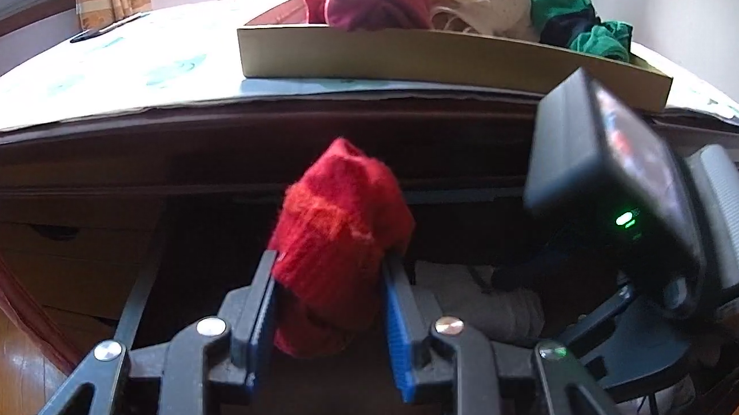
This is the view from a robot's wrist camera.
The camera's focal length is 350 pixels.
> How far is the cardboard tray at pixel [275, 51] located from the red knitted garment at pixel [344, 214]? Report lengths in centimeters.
12.3 cm
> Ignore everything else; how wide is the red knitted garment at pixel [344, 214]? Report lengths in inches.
1.3 in
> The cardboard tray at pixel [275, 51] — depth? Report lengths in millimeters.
183 mm
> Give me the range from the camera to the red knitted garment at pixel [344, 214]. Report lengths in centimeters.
9.4 cm
